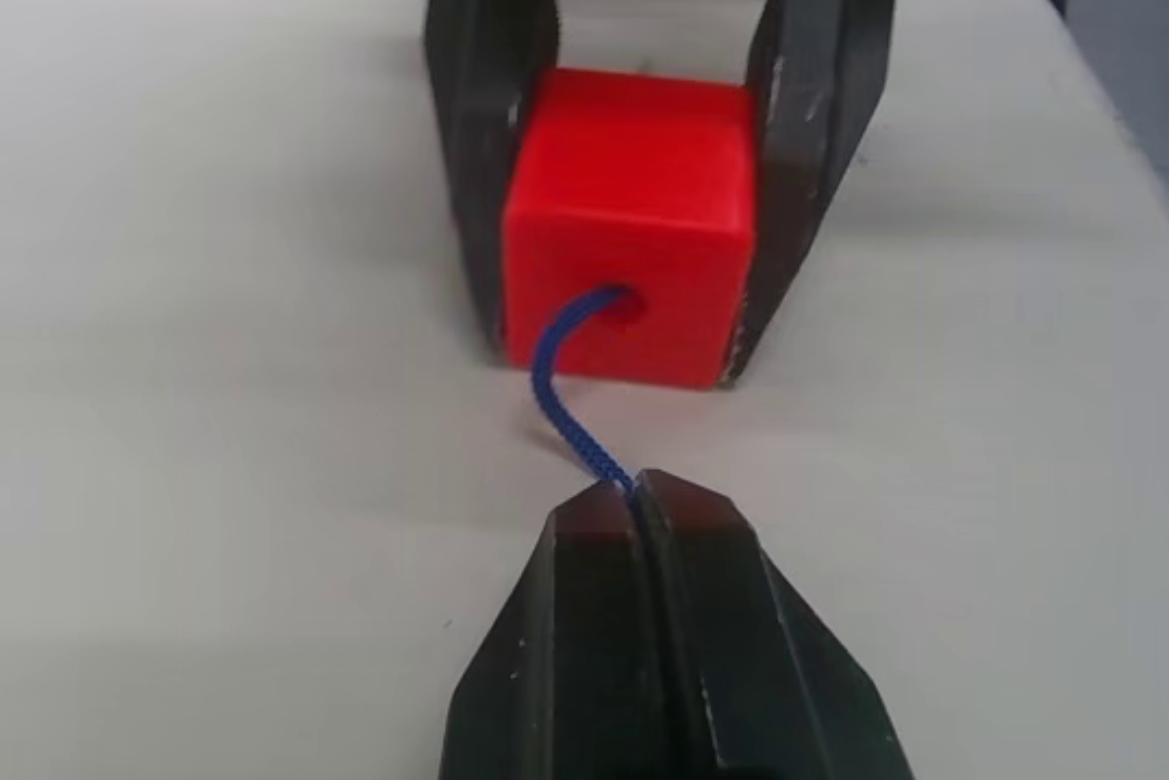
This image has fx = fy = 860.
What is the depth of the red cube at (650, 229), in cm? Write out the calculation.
Actual size ≈ 3.0 cm
Endpoints: (504, 212), (753, 241)
Size in pixels = √((753 − 504)² + (241 − 212)²) = 251 px
Depth = focal length × actual size ÷ size in pixels = 860 × 3.0 ÷ 251 = 10.3 cm
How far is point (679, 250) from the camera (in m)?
0.103
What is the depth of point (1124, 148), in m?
0.151
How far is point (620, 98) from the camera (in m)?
0.115
